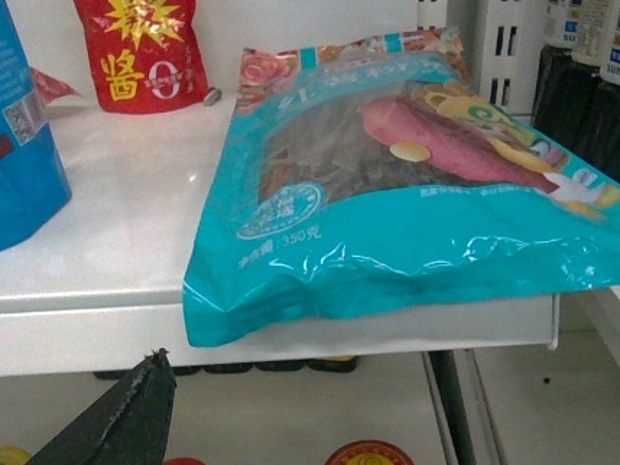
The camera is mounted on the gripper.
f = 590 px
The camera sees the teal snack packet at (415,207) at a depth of 242 millimetres.
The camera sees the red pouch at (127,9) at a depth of 480 millimetres.
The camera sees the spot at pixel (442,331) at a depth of 245 millimetres.
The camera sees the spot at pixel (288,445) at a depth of 566 millimetres.
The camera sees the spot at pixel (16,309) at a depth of 271 millimetres.
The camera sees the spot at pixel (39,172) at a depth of 333 millimetres.
